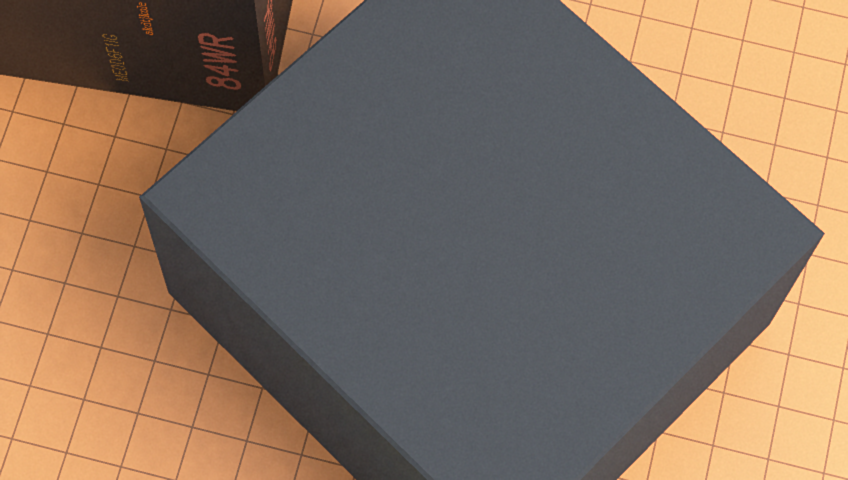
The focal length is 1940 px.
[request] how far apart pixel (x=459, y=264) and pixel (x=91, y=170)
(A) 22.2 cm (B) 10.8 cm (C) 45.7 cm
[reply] B
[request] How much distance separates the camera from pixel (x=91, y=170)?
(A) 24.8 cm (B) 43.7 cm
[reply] B
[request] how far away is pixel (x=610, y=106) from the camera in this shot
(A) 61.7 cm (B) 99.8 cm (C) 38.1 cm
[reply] C
